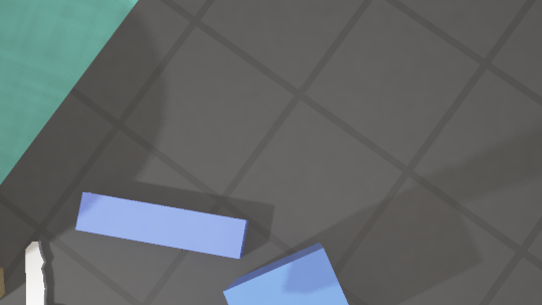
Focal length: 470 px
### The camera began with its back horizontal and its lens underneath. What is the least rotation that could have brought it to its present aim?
roughly 9 degrees

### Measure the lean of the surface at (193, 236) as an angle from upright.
roughly 90 degrees

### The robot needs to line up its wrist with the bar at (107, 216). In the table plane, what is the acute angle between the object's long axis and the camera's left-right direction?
roughly 10 degrees

